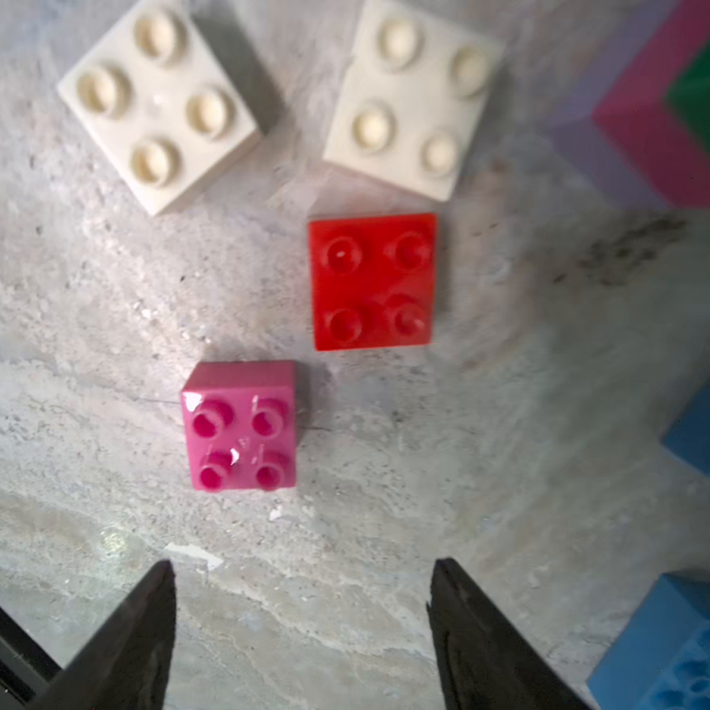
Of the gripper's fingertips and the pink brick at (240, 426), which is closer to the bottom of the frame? the gripper's fingertips
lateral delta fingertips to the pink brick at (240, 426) left 1.7 centimeters
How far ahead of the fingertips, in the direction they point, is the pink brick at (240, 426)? 3.0 centimeters
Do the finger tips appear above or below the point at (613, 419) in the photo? below
